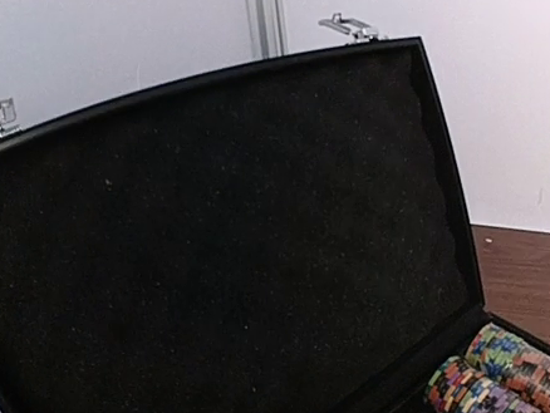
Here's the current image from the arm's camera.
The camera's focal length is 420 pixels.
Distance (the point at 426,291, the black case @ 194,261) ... 0.16 m
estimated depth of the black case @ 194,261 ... 0.19 m
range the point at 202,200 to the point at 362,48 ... 0.13 m
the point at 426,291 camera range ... 0.27 m
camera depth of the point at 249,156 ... 0.21 m
